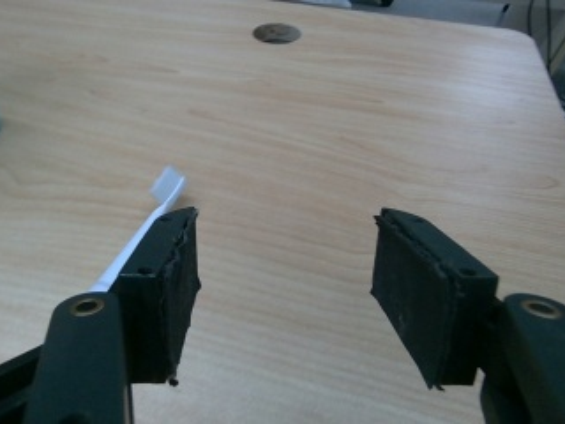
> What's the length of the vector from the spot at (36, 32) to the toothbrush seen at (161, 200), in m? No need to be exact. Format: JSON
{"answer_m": 0.29}
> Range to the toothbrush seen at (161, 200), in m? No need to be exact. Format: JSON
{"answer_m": 0.22}
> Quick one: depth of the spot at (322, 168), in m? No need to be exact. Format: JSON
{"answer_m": 0.25}
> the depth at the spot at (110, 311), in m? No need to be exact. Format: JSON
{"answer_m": 0.06}
